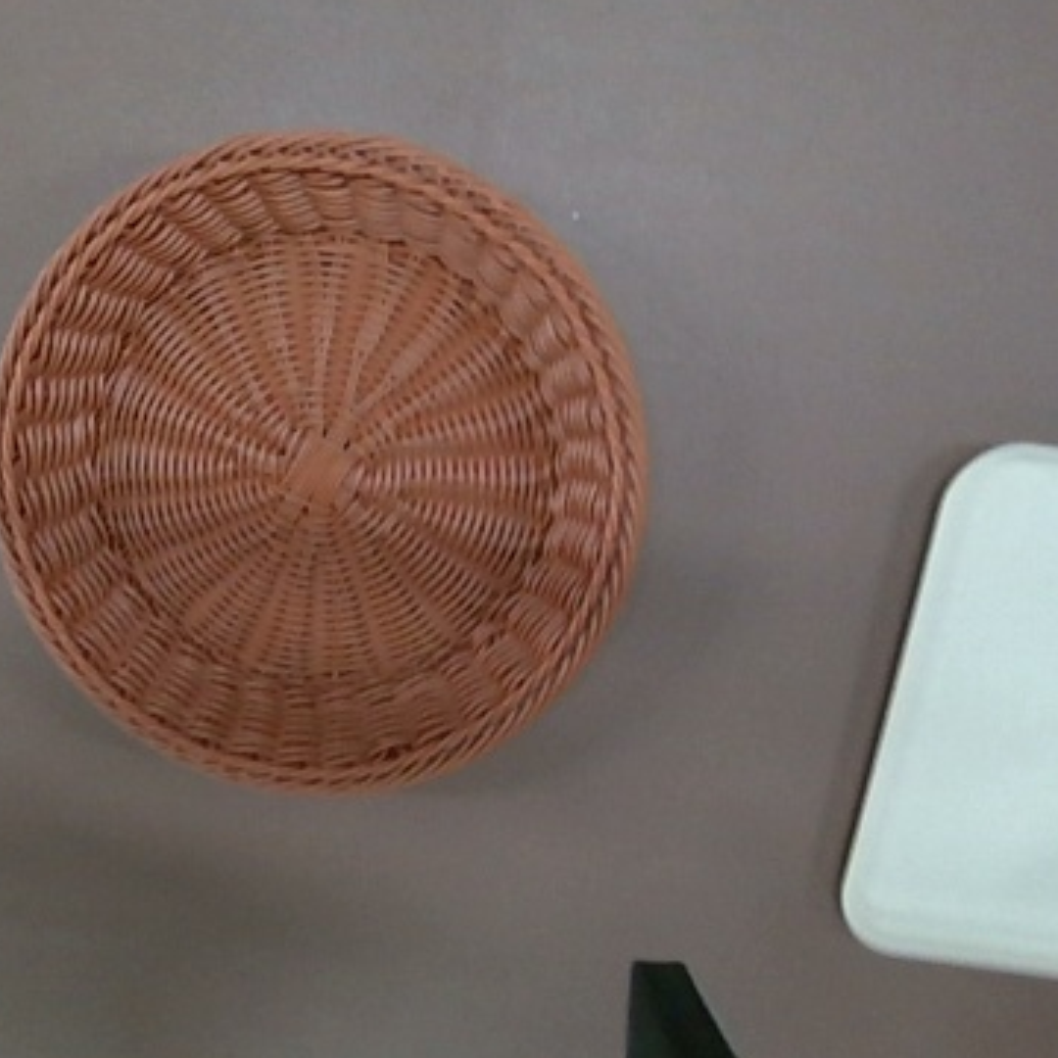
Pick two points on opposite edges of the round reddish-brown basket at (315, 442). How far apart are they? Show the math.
Physical size ≈ 28.8 cm
Edge pixels: (315, 133), (315, 789)
Size in the image = 789 − 133 = 656 px
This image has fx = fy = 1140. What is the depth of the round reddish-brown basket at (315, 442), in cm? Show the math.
Depth = focal length × physical size ÷ size in the image = 1140 × 28.8 ÷ 656 = 50.0 cm
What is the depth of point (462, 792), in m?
0.597
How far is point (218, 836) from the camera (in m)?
0.613
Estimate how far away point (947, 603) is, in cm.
55.5
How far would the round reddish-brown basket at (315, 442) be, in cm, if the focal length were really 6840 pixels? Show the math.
Depth = focal length × physical size ÷ size in the image = 6840 × 28.8 ÷ 656 = 300.3 cm
